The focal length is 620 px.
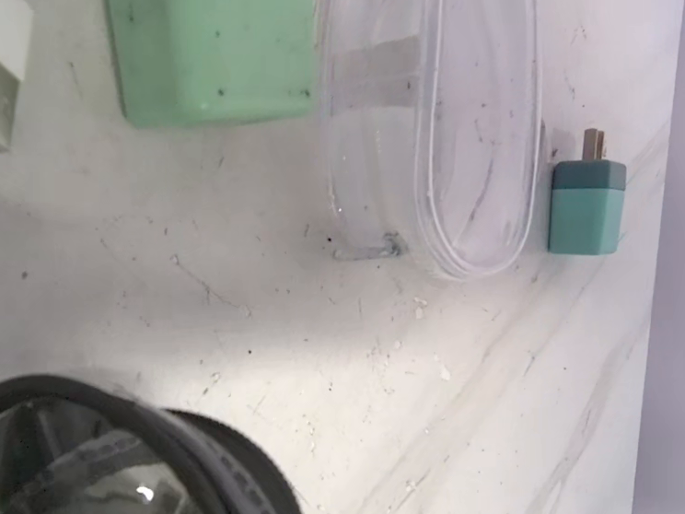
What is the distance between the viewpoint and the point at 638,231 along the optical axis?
0.538 meters

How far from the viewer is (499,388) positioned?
0.318 metres

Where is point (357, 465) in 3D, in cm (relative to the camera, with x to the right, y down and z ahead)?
(0.4, 6.9, 21.5)

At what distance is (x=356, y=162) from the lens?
183 mm

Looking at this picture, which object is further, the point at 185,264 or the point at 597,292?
the point at 597,292

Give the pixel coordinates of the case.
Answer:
(242, 488)

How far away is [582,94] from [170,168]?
12.40 inches

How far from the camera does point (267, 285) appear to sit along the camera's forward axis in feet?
0.572

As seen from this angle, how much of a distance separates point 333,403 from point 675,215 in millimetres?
547

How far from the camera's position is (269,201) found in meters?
0.174

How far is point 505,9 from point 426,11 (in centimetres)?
4.7

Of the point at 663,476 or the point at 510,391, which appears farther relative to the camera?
the point at 663,476

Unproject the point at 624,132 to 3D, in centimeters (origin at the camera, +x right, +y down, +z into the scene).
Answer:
(19.0, -7.7, 48.2)

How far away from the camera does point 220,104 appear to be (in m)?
0.123

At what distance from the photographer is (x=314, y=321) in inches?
7.57

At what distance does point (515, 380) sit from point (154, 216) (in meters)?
0.244

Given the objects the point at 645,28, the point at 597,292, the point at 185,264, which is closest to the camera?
the point at 185,264

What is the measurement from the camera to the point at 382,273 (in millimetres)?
224
